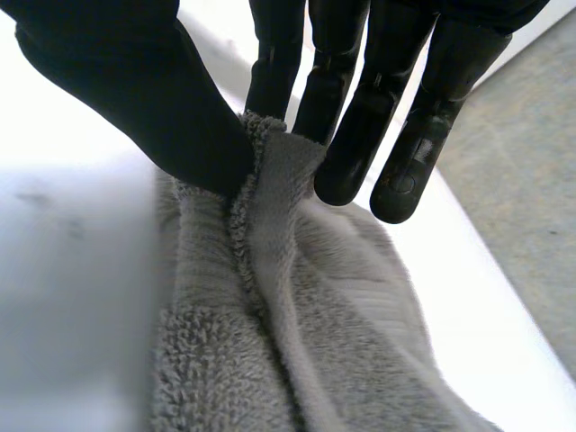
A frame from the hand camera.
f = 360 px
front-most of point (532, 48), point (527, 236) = point (527, 236)
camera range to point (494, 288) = 0.538 m
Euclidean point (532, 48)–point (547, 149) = 0.241 m
